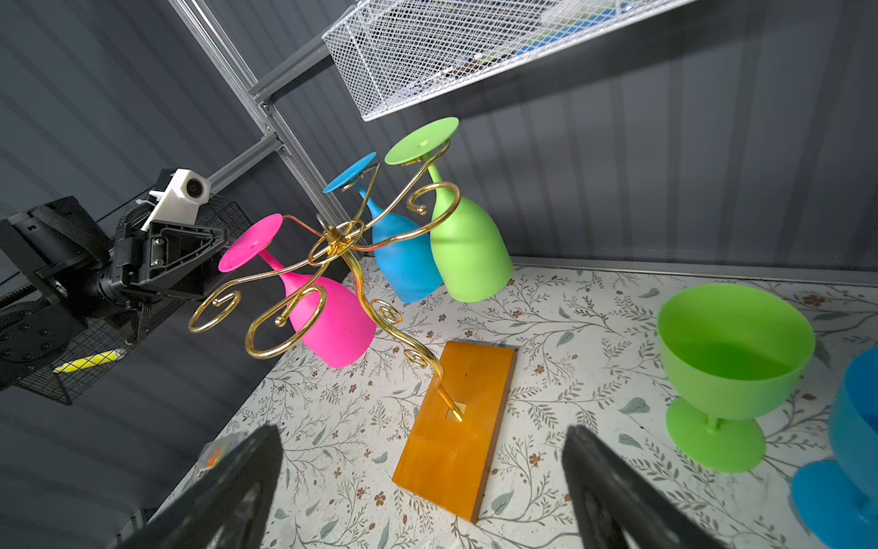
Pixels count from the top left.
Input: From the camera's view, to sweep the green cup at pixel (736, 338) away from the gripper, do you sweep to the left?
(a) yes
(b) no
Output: b
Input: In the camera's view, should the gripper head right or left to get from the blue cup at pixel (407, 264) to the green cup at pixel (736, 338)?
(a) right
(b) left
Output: a
